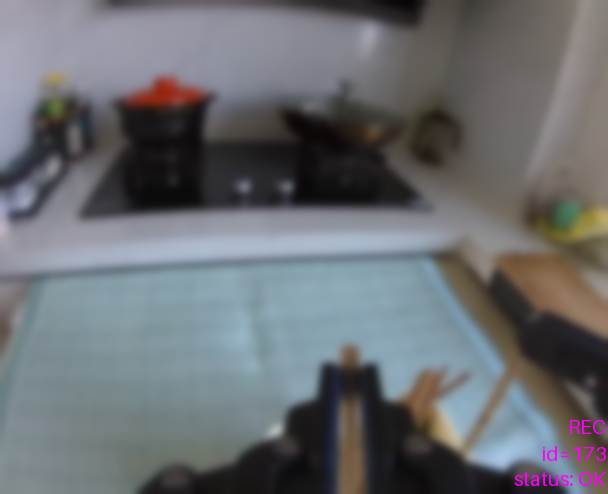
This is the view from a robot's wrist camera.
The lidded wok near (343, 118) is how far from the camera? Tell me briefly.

Approximately 0.722 m.

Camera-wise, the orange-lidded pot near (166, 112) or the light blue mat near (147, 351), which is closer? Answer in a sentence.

The light blue mat is closer to the camera.

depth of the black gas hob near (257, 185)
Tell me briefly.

Maybe 0.768 m.

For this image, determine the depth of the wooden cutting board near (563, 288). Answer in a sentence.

It's about 0.545 m away.

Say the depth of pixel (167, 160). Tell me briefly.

0.743 m or so.

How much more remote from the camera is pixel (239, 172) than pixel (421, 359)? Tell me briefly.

About 0.333 m.

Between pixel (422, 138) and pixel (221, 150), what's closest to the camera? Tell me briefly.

pixel (221, 150)

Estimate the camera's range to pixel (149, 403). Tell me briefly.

0.379 m from the camera.

